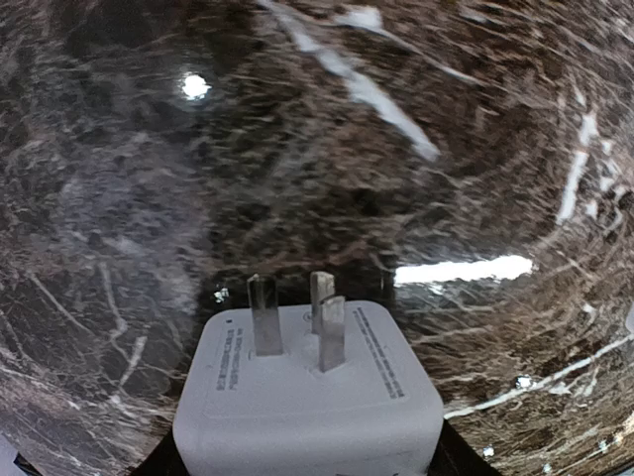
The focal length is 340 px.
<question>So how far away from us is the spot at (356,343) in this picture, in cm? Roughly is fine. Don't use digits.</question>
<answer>eight centimetres</answer>
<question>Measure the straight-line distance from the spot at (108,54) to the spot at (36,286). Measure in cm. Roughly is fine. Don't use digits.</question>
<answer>ten centimetres</answer>
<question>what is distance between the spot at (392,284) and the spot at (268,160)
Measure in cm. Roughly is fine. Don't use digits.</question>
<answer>five centimetres</answer>
